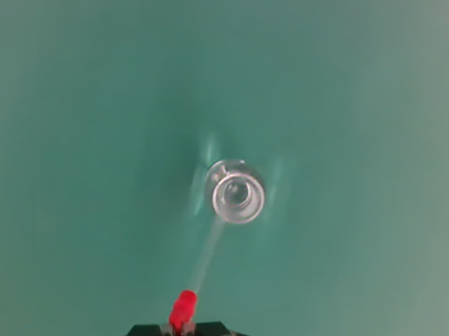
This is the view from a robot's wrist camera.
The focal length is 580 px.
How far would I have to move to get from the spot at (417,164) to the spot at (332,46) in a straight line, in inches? 4.8 inches
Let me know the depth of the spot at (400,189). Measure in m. 0.494 meters
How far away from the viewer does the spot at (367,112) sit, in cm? 48.6 centimeters
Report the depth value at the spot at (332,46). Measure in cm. 47.9 centimeters
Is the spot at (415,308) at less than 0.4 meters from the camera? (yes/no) no
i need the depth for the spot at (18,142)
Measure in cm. 47.3 centimeters
